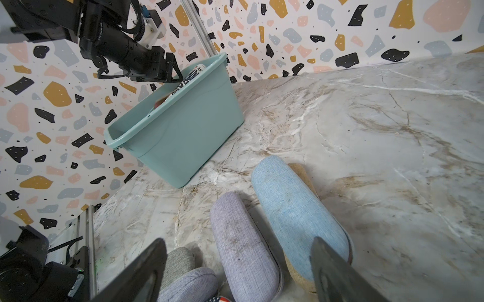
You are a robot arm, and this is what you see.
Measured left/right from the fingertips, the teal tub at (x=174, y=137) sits 141mm left.
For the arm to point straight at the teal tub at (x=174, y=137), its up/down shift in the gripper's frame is 53mm down.
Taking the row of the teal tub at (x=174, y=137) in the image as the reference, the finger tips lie below it.
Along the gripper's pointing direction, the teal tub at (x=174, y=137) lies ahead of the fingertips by 273mm.
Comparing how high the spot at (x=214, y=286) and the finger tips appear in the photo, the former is lower.
